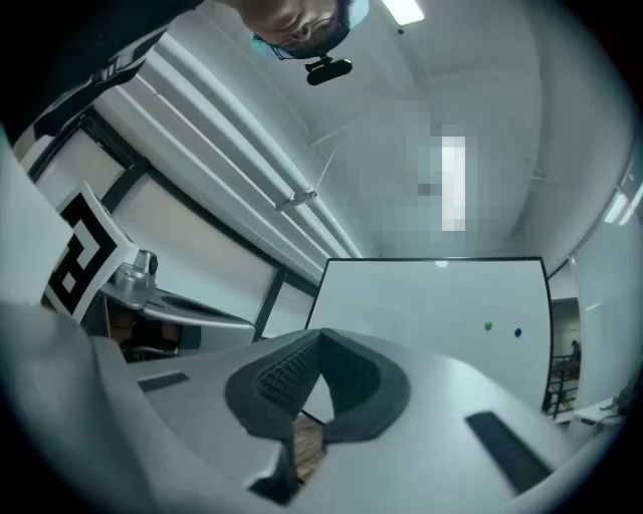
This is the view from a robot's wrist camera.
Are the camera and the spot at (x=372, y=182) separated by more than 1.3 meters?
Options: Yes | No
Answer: Yes
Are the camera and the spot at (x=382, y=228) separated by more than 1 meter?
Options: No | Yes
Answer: Yes
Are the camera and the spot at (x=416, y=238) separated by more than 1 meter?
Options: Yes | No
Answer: Yes
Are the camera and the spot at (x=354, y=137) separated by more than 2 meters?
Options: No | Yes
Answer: No
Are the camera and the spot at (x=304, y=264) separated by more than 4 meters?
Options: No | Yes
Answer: No
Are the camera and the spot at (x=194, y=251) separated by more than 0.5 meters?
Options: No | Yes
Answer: Yes
